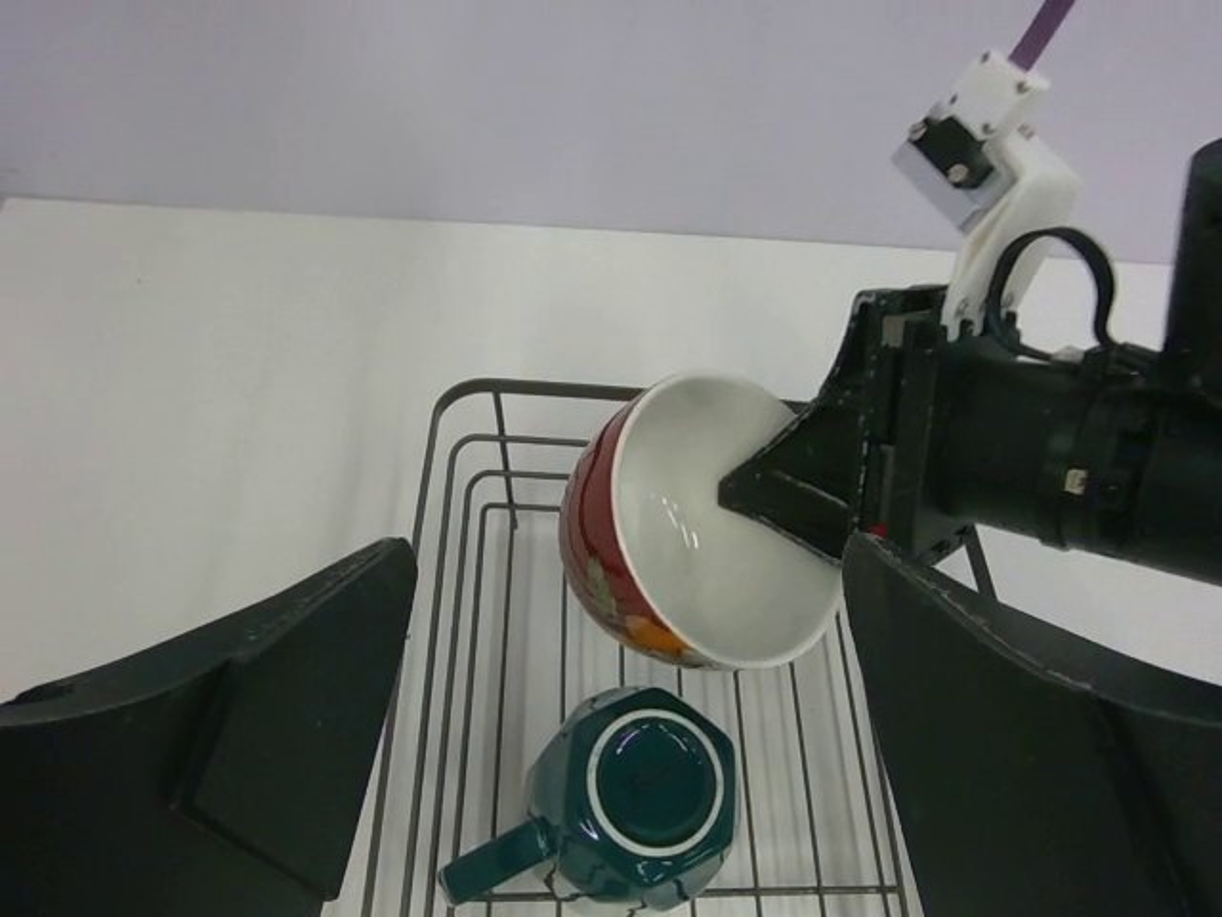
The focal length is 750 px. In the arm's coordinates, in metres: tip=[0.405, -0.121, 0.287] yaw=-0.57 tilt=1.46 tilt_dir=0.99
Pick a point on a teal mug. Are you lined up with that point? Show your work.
Teal mug: at (631, 822)
Going straight down, the gripper lands at: (572, 719)
Gap right in the image ≈ 0.021 m
Gap up in the image ≈ -0.032 m
Image right, in the arm's axes = (cos(yaw), sin(yaw)) = (cos(-0.57), sin(-0.57)) = (0.842, -0.540)
Image up, in the arm's axes = (-sin(yaw), cos(yaw)) = (0.540, 0.842)
Move = gap right * image right + gap up * image up = 0.021 * (0.842, -0.540) + (-0.032) * (0.540, 0.842) = (0.000, -0.038) m
Target = tip + move = (0.405, -0.121) + (0.000, -0.038) = (0.405, -0.159) m
Distance to move = sqrt(0.000^2 + (-0.038)^2) = 0.038 m
Lined up (within 0.02 m)? 0.038 >= 0.02, so no
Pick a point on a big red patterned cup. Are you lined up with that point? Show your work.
Big red patterned cup: at (697, 587)
Going straight down, the gripper lands at: (572, 719)
Gap right in the image ≈ 0.052 m
Gap up in the image ≈ 0.062 m
Image right, in the arm's axes = (cos(yaw), sin(yaw)) = (cos(-0.57), sin(-0.57)) = (0.842, -0.540)
Image up, in the arm's axes = (-sin(yaw), cos(yaw)) = (0.540, 0.842)
Move = gap right * image right + gap up * image up = 0.052 * (0.842, -0.540) + 0.062 * (0.540, 0.842) = (0.077, 0.024) m
Target = tip + move = (0.405, -0.121) + (0.077, 0.024) = (0.482, -0.097) m
Distance to move = sqrt(0.077^2 + 0.024^2) = 0.081 m
Lined up (within 0.02 m)? 0.081 >= 0.02, so no
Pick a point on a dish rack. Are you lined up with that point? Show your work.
Dish rack: at (506, 654)
Going straight down, the gripper lands at: (572, 719)
Gap right in the image ≈ -0.028 m
Gap up in the image ≈ 0.065 m
Image right, in the arm's axes = (cos(yaw), sin(yaw)) = (cos(-0.57), sin(-0.57)) = (0.842, -0.540)
Image up, in the arm's axes = (-sin(yaw), cos(yaw)) = (0.540, 0.842)
Move = gap right * image right + gap up * image up = -0.028 * (0.842, -0.540) + 0.065 * (0.540, 0.842) = (0.012, 0.070) m
Target = tip + move = (0.405, -0.121) + (0.012, 0.070) = (0.417, -0.051) m
Distance to move = sqrt(0.012^2 + 0.070^2) = 0.071 m
Lined up (within 0.02 m)? 0.071 >= 0.02, so no
